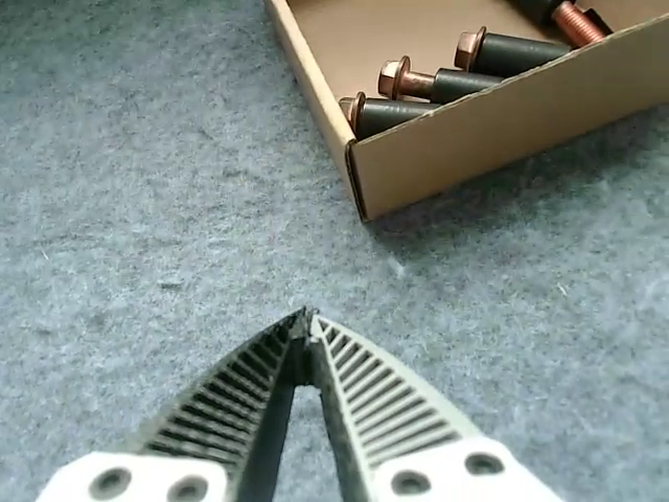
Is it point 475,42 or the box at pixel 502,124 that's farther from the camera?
point 475,42
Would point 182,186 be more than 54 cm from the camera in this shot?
No.
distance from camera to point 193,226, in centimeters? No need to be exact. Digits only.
21
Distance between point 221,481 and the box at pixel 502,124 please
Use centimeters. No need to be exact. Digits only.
14
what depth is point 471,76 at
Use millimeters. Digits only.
189
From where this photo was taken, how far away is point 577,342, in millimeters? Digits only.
157
